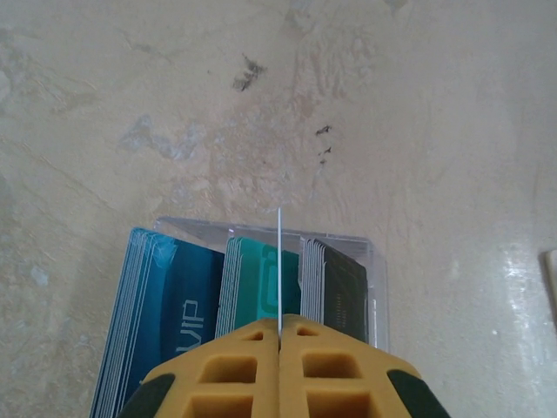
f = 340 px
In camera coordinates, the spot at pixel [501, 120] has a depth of 0.233 meters.
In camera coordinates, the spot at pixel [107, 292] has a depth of 0.206 meters.
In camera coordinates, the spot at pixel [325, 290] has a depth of 0.149 meters.
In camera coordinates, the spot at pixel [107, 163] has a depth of 0.238 meters.
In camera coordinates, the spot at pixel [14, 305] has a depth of 0.207 meters.
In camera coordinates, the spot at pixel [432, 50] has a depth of 0.258 meters.
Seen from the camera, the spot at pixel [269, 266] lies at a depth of 0.158 meters.
